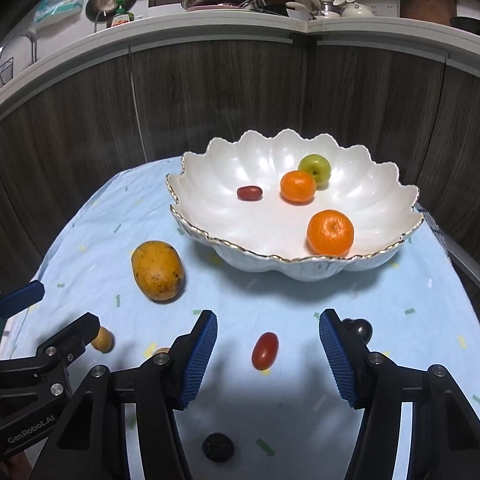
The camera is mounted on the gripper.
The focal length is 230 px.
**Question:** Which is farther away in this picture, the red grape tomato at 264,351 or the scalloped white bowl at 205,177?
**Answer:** It would be the scalloped white bowl.

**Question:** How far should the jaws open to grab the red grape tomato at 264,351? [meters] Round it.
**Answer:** Somewhere near 0.02 meters.

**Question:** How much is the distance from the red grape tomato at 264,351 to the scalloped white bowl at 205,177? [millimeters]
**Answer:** Roughly 224 millimeters in a straight line.

